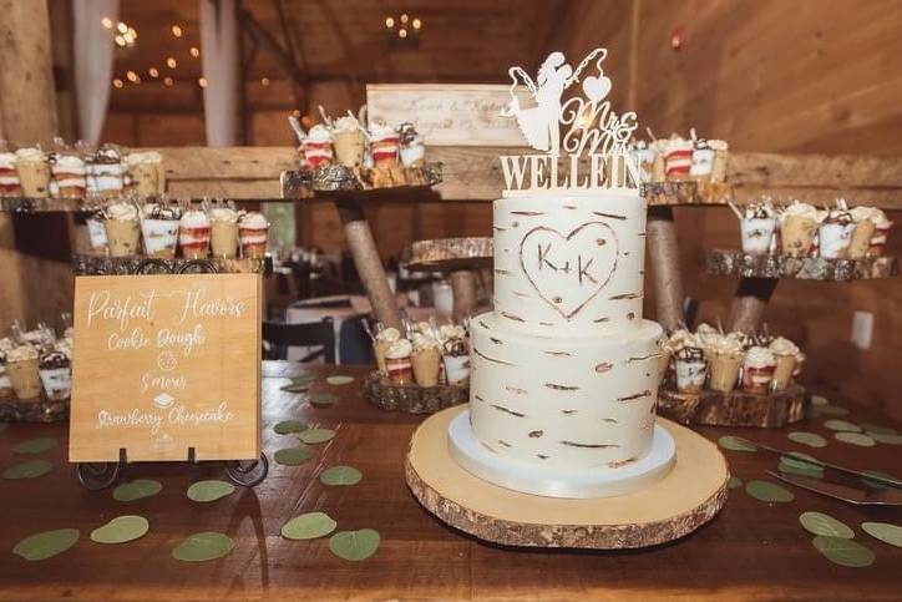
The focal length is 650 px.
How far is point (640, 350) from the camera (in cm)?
72.2
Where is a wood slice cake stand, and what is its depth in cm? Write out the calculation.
Pixel: (582, 517)
Opposite edges: (408, 485), (721, 505)
Apparent span = √((721 − 408)² + (505 − 485)²) = 314 px
Actual span ≈ 33.0 cm
Depth = focal length × actual span / apparent span = 650 × 33.0 / 314 = 68.3 cm
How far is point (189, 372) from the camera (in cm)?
79.6
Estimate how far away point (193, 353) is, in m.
0.796
